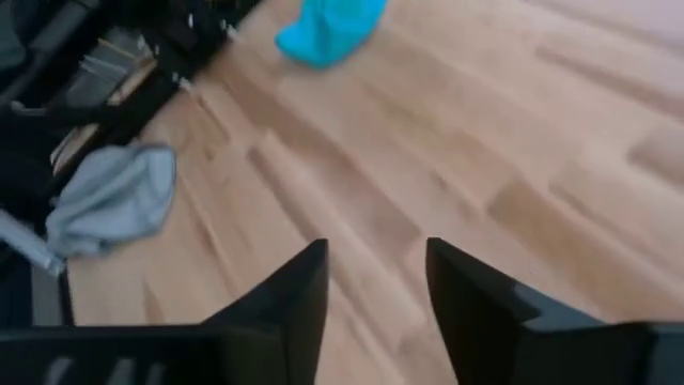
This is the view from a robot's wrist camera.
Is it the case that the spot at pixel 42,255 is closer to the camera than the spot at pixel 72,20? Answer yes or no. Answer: yes
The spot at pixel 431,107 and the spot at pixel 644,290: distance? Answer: about 8.4 inches
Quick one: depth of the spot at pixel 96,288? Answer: about 17.9 inches
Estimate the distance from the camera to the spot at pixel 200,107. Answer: about 19.6 inches
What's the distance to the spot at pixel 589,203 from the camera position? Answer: about 9.6 inches
